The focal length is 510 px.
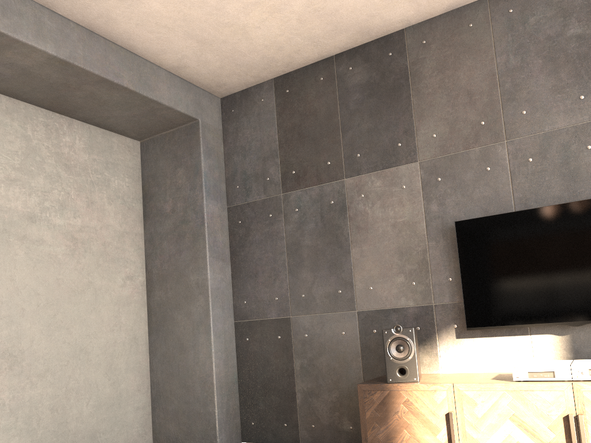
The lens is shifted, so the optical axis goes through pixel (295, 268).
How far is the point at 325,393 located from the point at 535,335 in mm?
1567

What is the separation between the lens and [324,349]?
155 inches

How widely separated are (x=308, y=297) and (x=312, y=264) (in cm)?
26

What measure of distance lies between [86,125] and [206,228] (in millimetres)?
1323

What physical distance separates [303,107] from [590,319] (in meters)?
2.61

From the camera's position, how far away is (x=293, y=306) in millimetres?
4113

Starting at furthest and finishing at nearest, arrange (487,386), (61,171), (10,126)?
(61,171) → (10,126) → (487,386)

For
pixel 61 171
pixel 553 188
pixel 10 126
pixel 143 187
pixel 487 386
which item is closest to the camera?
pixel 487 386

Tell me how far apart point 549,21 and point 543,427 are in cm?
249

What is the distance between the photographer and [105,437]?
13.3 feet

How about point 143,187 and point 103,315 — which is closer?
point 103,315

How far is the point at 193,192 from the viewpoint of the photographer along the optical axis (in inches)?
172

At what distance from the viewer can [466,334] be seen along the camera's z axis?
3391 mm

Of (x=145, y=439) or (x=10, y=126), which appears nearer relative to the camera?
(x=10, y=126)

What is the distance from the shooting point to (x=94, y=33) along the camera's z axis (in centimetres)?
352

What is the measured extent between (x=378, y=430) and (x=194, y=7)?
2947mm

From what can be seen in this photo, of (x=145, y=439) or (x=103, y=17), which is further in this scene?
(x=145, y=439)

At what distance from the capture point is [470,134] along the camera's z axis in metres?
3.45

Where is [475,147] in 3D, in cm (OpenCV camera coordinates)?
(121, -81, 343)

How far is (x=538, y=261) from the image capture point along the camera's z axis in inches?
123

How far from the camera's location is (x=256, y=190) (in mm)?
4375

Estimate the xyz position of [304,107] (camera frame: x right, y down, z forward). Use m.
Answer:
(0.07, -1.32, 4.16)

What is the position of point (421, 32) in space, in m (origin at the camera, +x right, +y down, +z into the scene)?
(0.91, -1.70, 3.67)
